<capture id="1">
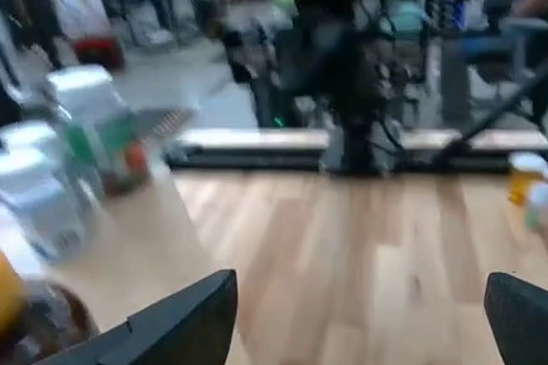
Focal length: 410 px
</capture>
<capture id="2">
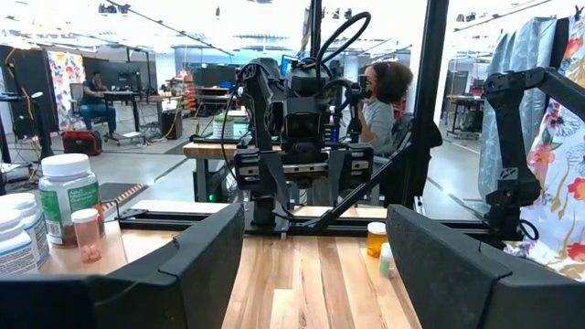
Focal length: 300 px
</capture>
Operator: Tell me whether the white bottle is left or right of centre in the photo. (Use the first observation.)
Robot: left
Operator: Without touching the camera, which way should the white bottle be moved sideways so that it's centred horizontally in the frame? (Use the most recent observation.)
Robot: right
